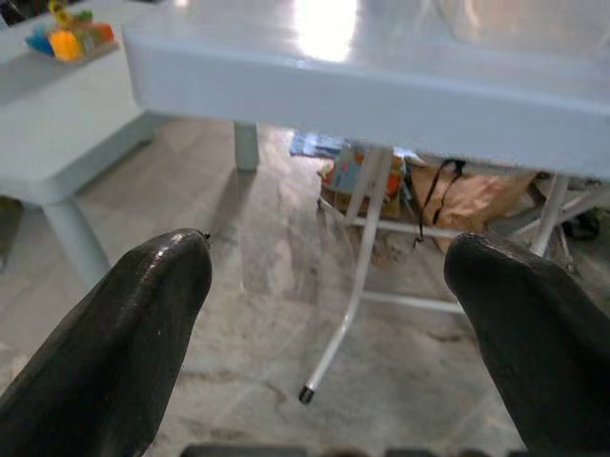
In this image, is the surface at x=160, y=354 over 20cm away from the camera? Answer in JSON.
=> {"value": false}
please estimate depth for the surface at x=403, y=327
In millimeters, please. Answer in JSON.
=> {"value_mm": 957}
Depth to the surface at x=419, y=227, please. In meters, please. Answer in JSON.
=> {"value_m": 1.01}
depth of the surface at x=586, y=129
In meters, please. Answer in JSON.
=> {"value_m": 0.20}
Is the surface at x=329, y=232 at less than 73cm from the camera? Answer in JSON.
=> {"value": false}
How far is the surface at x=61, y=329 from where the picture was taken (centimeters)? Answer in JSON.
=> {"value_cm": 6}
